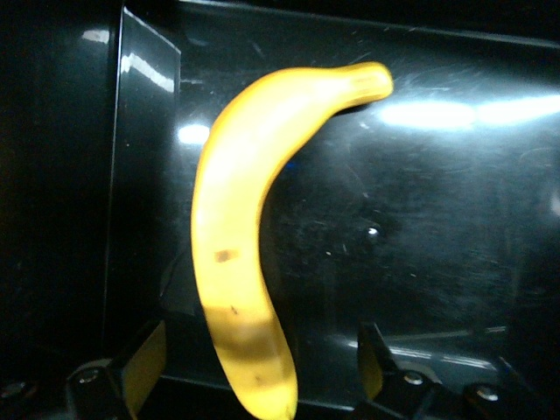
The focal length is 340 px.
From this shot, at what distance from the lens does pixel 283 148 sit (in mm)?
148

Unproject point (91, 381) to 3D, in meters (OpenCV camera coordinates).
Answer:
(-0.059, 0.052, 0.103)

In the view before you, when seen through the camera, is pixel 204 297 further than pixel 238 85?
No

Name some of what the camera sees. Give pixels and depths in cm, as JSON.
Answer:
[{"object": "banana", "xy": [241, 254], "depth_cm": 15.1}]

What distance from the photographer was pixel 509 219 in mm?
178

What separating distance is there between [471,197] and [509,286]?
0.055 metres

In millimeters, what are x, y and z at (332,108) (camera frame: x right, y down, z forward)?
(22, -47, 149)

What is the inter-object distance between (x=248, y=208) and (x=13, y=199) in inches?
4.08

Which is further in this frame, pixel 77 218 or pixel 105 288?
pixel 105 288

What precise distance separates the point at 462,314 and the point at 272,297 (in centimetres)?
10.6

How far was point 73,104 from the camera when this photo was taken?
6.51 inches

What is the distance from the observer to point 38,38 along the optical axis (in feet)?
0.475

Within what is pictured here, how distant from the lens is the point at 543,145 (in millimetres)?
171

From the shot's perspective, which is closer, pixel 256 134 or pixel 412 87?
pixel 256 134

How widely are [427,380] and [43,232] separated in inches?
7.10

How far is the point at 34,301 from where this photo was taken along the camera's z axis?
0.177 m

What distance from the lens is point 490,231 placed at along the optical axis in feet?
0.588

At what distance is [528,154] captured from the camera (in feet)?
0.565
